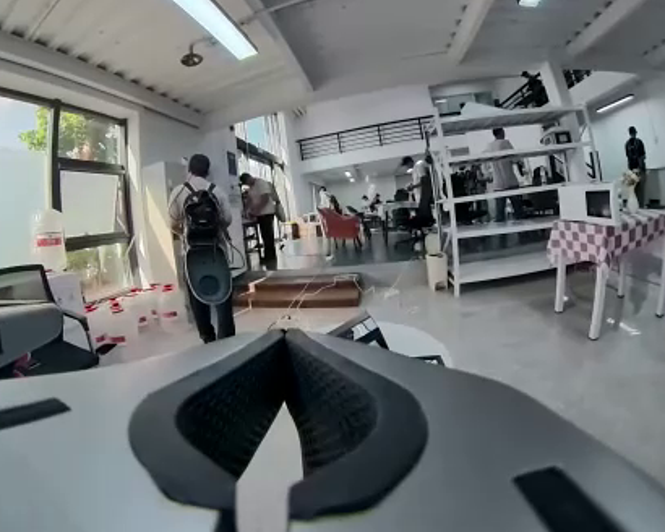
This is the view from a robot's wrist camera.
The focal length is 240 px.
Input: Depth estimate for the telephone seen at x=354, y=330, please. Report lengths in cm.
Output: Somewhere near 67.8 cm.
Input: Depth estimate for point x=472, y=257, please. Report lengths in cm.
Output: Somewhere near 297.1 cm.
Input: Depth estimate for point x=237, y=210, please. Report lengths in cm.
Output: Somewhere near 349.6 cm.
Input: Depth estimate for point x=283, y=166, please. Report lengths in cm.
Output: Somewhere near 517.9 cm.
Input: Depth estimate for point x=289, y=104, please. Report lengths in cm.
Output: Somewhere near 282.4 cm.
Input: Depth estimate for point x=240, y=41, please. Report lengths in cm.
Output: Somewhere near 129.3 cm.
